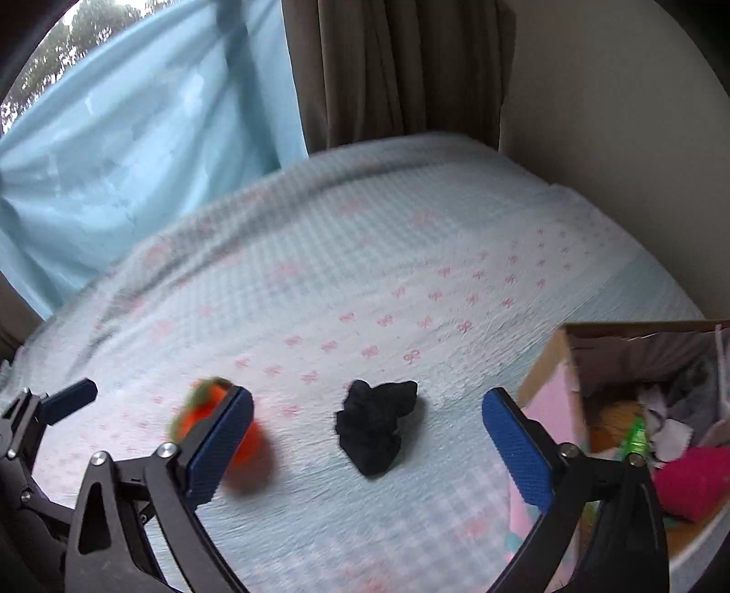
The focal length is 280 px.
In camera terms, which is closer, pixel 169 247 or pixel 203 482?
pixel 203 482

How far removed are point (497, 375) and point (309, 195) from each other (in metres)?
0.385

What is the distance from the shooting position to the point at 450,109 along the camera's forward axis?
62.6 centimetres

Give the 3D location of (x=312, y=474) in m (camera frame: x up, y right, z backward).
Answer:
(-0.132, -0.043, -0.198)

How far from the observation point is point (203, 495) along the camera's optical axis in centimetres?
6.3

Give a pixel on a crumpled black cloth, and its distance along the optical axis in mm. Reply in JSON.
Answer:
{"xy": [376, 424], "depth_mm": 195}

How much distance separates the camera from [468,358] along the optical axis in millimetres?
245

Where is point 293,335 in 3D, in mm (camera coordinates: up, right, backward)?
(-24, -75, -287)

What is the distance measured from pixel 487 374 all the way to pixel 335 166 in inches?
16.41

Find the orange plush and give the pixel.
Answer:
(198,417)

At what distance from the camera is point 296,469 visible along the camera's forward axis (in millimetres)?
202

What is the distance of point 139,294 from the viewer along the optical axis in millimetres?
357

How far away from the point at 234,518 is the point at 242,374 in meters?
0.147

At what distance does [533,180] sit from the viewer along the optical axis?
0.450 metres

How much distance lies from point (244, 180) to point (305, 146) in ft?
0.704

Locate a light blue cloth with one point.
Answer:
(137, 137)

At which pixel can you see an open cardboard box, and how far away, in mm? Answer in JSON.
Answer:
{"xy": [570, 365], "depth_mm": 123}

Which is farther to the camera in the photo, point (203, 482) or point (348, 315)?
point (348, 315)

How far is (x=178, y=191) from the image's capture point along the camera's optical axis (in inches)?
24.33

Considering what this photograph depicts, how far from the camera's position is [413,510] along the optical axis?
0.566 feet

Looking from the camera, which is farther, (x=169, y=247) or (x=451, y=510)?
(x=169, y=247)
